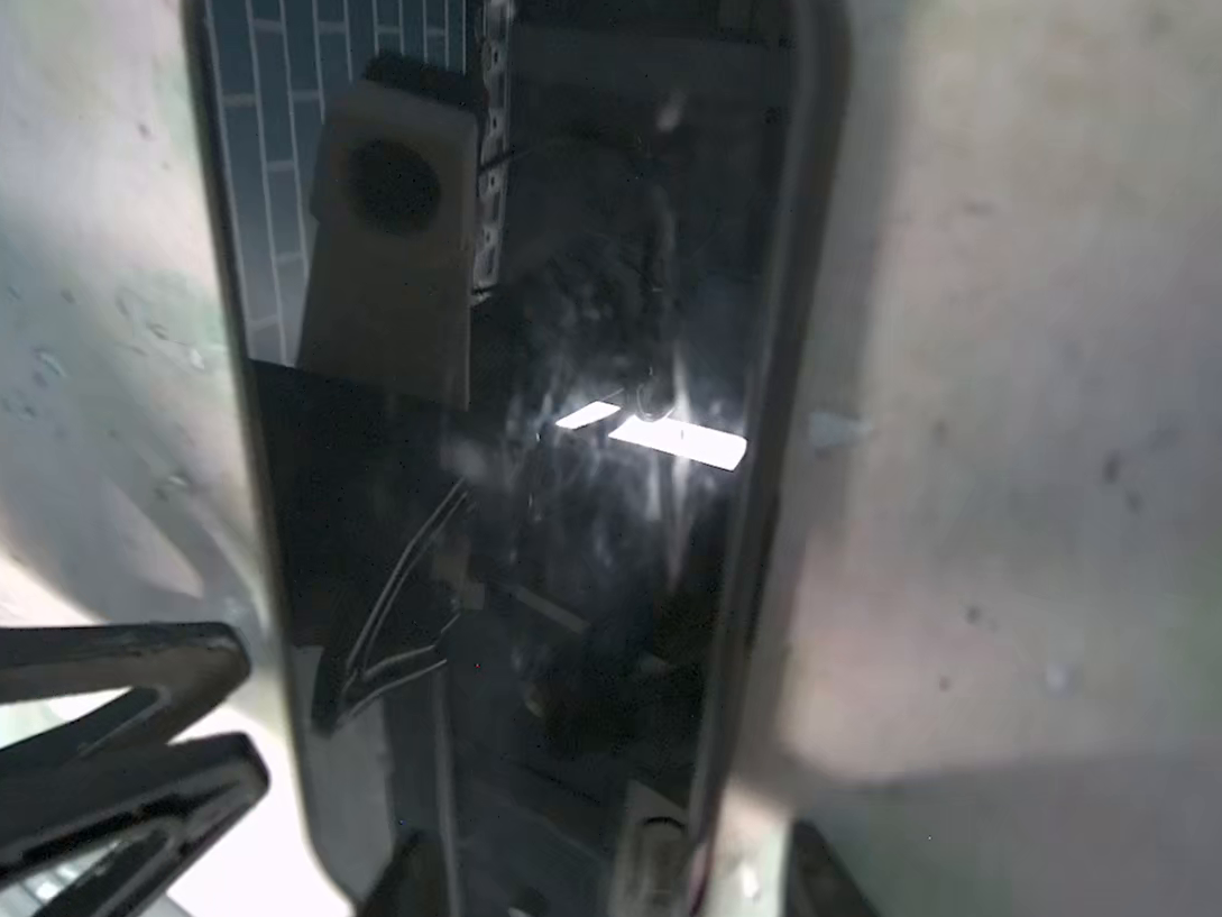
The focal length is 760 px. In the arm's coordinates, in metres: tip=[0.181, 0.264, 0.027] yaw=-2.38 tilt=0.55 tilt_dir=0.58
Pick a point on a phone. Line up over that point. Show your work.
Phone: pixel (517, 78)
Going straight down, the gripper lands at: (617, 826)
Gap right in the image ~ -0.013 m
Gap up in the image ~ 0.085 m
Image right, in the arm's axes = (cos(yaw), sin(yaw)) = (cos(-2.38), sin(-2.38)) = (-0.724, -0.690)
Image up, in the arm's axes = (-sin(yaw), cos(yaw)) = (0.690, -0.724)
Move = gap right * image right + gap up * image up = -0.013 * (-0.724, -0.690) + 0.085 * (0.690, -0.724) = (0.068, -0.053) m
New position = tip + move = (0.181, 0.264) + (0.068, -0.053) = (0.249, 0.211) m
Distance to move = sqrt(0.068**2 + (-0.053)**2) = 0.086 m
Lined up to begin with (within 0.02 m)? 0.086 >= 0.02, so no
